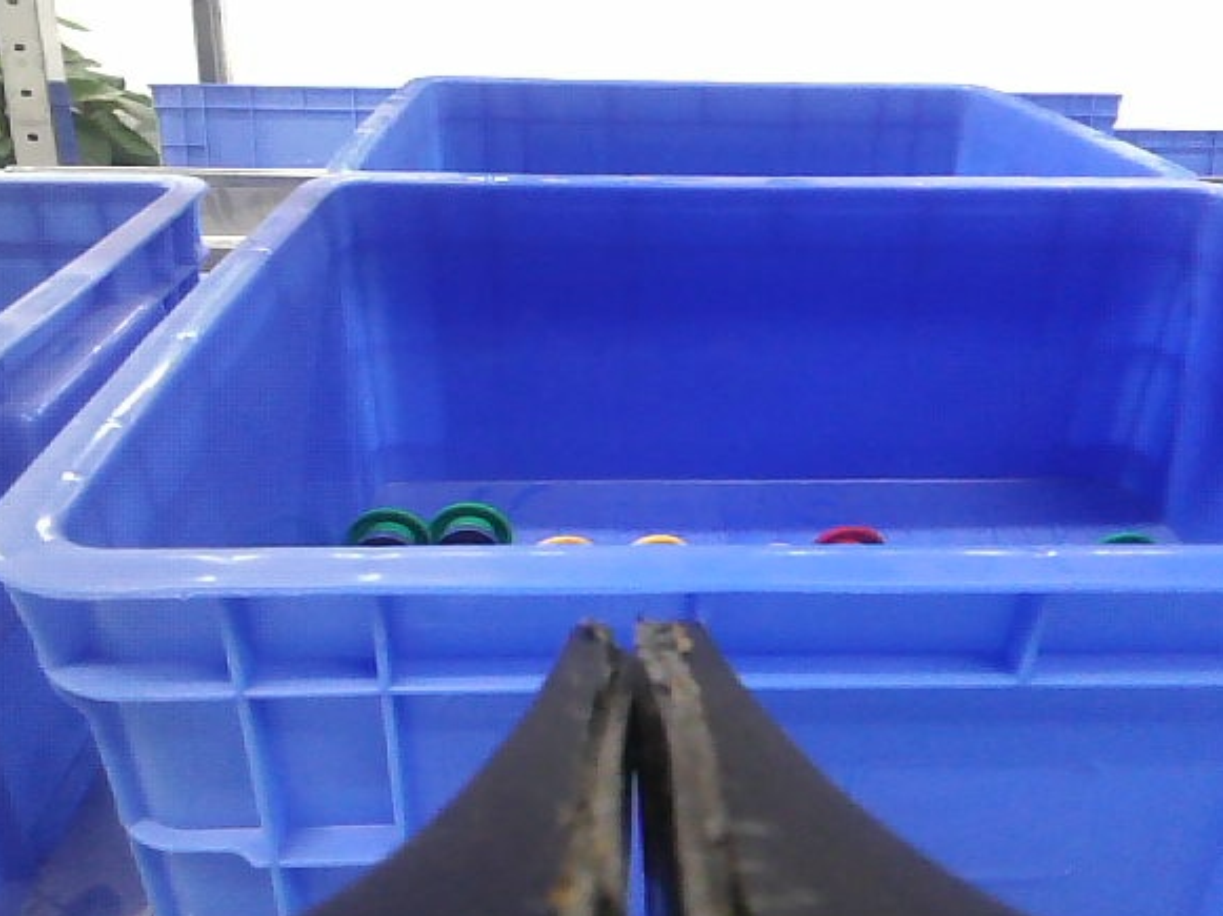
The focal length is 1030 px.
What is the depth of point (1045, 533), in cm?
50.6
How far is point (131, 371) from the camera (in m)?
0.270
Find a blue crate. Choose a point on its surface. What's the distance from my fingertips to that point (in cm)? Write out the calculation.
Where the fingertips would meet: at (625, 757), depth ≈ 11.6 cm
Blue crate: at (447, 125), depth ≈ 74.8 cm
Forward = object depth − fingertip depth = 74.8 − 11.6 = 63.2 cm
Right of the fingertips ≈ -13.0 cm
Down from the fingertips ≈ -27.5 cm
Distance = √(forward² + right² + down²) = √(63.2² + (-13.0)² + (-27.5)²) = 70.1 cm
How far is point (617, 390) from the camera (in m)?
0.510
